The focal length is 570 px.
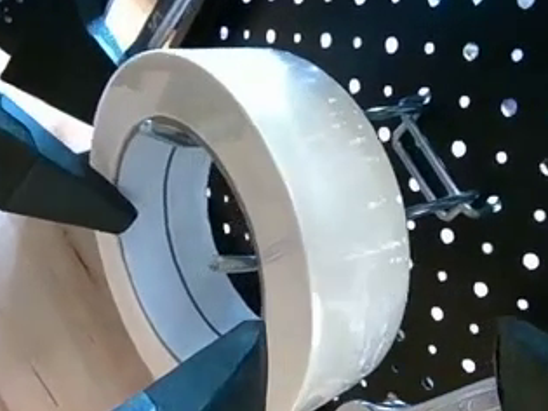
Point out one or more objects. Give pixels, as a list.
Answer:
- clear tape roll (289, 262)
- wire hook (425, 166)

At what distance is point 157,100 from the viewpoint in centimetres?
15.4

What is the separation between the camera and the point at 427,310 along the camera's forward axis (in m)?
0.239

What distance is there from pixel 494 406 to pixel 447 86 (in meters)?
0.116

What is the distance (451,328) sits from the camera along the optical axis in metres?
0.231

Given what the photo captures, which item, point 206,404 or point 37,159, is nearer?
point 206,404

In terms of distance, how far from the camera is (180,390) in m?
0.074

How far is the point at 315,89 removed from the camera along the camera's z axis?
0.142 m

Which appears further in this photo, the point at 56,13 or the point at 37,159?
the point at 56,13

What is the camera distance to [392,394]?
263mm

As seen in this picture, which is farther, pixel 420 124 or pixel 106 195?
pixel 420 124

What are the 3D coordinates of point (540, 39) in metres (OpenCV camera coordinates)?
(0.089, -0.055, 0.183)

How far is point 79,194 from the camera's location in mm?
179

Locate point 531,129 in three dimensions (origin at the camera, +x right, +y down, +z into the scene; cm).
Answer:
(9.0, -2.7, 19.1)

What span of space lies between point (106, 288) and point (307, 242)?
0.723 ft

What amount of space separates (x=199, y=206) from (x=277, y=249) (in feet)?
0.303

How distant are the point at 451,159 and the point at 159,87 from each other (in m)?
0.115

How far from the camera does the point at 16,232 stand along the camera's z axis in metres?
0.304
